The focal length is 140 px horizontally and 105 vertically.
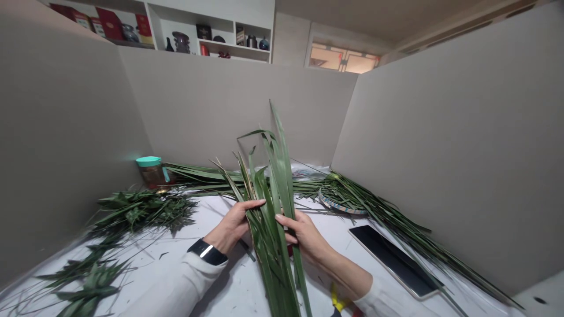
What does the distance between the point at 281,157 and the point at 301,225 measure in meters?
0.216

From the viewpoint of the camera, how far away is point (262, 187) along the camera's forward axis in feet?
1.170

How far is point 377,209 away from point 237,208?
419 mm

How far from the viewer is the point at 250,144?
0.577 meters

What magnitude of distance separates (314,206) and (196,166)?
532 millimetres

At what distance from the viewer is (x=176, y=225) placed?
36.8cm

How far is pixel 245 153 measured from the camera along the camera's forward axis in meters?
0.590

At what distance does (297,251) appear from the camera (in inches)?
10.22

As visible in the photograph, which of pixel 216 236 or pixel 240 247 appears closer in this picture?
pixel 216 236

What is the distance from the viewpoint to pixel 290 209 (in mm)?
301

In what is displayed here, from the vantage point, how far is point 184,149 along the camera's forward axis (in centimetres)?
60.4

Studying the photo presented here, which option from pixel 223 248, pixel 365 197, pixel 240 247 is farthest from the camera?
pixel 365 197

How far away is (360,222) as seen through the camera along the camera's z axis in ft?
1.412

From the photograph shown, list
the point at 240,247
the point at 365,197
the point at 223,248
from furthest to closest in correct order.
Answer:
the point at 365,197 → the point at 240,247 → the point at 223,248

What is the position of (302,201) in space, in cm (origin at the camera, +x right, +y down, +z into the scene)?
(10.3, 21.9, 52.4)

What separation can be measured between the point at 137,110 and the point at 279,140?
0.522m

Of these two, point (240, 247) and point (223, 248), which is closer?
point (223, 248)

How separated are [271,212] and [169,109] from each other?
638 millimetres

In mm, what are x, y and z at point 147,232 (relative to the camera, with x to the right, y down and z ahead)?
(-328, 255, 358)

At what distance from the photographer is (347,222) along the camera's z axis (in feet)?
1.396

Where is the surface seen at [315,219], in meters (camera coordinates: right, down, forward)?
(0.126, 0.256, 0.433)

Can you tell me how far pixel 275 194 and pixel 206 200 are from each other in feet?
1.027
